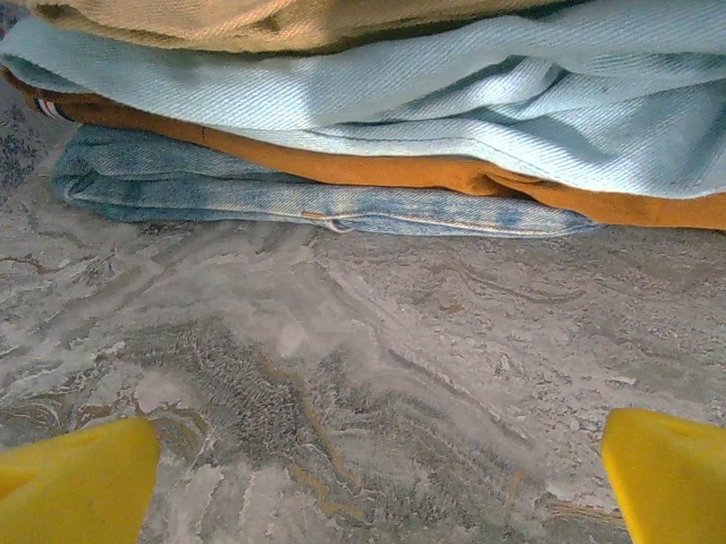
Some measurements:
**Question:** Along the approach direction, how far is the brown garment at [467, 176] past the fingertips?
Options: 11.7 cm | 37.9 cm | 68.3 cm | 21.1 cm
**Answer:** 11.7 cm

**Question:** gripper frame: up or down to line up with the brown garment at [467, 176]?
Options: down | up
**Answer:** up

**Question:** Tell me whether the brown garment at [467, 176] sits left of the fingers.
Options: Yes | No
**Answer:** No

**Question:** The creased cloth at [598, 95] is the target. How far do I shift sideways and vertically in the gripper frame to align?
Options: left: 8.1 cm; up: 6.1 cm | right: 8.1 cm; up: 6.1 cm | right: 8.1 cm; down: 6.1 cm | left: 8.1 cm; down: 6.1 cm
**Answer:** right: 8.1 cm; up: 6.1 cm

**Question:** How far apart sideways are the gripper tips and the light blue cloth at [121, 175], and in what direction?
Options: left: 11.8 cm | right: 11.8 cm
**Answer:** left: 11.8 cm

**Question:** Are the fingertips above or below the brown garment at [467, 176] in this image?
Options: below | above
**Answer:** below

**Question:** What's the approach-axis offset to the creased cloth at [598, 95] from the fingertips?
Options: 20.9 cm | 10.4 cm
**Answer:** 10.4 cm

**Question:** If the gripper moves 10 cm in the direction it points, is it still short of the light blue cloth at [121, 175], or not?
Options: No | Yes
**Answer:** Yes

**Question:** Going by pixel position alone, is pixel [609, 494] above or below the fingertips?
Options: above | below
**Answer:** below

